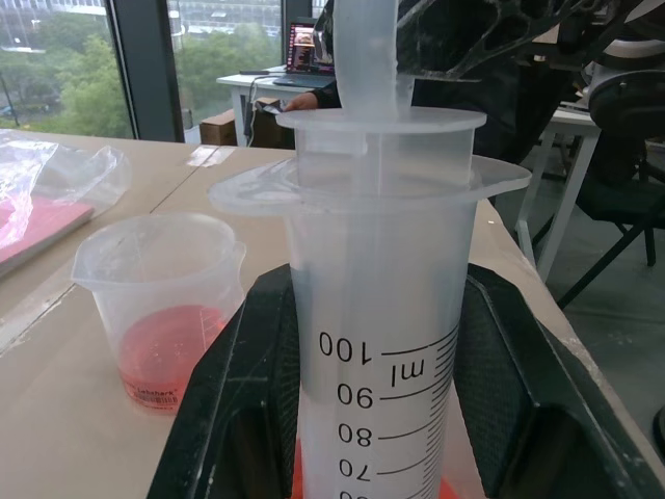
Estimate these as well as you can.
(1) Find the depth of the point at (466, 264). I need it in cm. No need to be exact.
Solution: About 8 cm from the camera.
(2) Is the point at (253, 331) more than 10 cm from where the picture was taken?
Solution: nope
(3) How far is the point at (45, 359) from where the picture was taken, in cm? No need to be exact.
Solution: Roughly 24 cm.
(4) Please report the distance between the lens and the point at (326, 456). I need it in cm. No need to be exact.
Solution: Roughly 9 cm from the viewpoint.
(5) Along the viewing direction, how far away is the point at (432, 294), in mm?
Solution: Roughly 74 mm.
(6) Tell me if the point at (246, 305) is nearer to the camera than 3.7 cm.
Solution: nope
